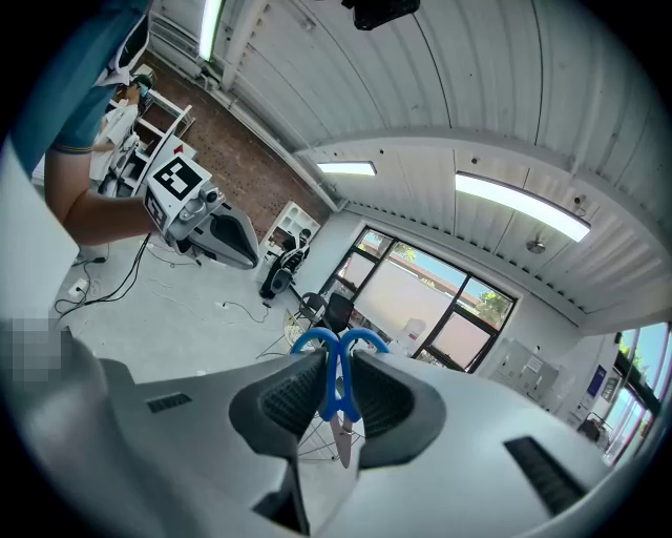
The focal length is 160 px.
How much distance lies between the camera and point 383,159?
220.3cm

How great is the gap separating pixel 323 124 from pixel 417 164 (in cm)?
169.3

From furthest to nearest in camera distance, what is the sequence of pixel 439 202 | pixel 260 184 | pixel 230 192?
pixel 260 184 > pixel 230 192 > pixel 439 202

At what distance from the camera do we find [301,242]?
128.46 inches

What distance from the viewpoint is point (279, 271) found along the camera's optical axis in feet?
9.909

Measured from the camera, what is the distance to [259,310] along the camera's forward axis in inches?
103.94

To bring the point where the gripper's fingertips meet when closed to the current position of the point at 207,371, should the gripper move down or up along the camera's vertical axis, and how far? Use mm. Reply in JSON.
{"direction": "down", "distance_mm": 905}

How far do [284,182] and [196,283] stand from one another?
3.164 meters

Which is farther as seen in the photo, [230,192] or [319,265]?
[319,265]

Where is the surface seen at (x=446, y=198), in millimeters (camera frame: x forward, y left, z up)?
(2057, -1675, 1094)

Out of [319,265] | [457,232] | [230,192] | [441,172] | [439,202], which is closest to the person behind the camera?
[441,172]

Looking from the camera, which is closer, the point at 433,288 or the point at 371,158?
the point at 371,158

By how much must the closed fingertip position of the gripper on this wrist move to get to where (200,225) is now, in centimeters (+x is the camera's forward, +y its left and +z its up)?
(9.9, 21.6, 12.4)

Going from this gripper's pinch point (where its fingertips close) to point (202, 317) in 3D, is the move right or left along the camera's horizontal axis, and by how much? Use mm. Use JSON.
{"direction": "left", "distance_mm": 1688}

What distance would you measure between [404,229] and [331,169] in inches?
82.00

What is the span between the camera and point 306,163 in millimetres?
3668

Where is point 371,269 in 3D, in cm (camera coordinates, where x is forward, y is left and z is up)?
(409.6, -86.6, -1.2)

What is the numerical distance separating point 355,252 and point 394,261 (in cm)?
117.1

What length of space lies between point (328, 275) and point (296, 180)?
9.198 ft

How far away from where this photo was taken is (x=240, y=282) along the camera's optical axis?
306.5 centimetres

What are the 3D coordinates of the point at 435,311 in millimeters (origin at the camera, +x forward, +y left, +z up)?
(2927, -2000, -874)

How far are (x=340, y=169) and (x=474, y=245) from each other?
284.9 cm

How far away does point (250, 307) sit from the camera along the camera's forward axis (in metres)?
2.540

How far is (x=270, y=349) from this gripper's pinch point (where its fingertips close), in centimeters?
231.3

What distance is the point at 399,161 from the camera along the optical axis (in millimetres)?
2043

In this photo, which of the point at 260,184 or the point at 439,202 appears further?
the point at 260,184

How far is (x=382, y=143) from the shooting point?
1.645 meters
